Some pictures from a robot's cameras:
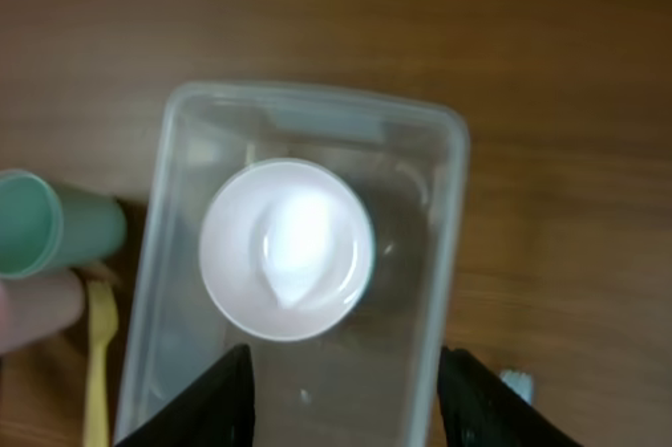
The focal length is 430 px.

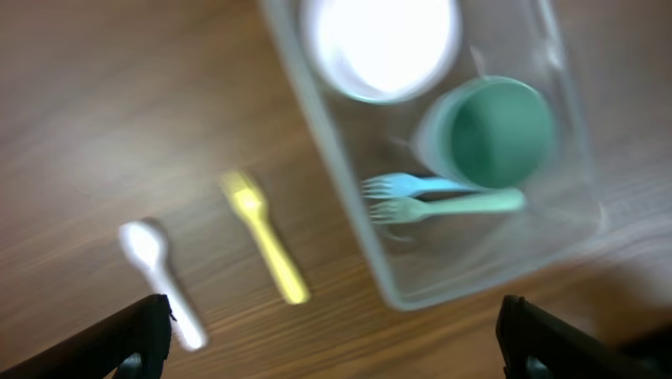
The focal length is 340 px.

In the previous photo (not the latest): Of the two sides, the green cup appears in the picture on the left.
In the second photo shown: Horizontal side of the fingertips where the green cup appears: right
